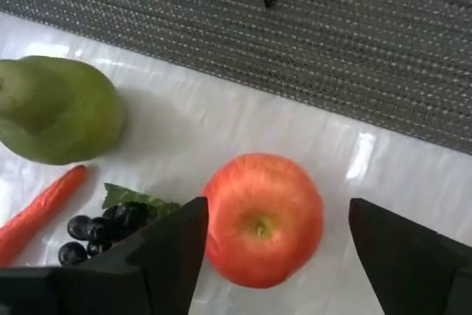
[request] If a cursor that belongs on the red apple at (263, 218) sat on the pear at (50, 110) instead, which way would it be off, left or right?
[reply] Left
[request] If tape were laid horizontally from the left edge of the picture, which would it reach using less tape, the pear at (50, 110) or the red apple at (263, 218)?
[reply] The pear
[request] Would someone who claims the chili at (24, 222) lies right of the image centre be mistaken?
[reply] Yes
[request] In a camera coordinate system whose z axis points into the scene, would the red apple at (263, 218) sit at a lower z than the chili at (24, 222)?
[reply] Yes
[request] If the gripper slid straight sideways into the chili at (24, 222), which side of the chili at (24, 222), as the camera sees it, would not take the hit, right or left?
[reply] Left
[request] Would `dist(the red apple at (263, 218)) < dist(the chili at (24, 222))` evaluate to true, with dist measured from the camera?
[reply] Yes
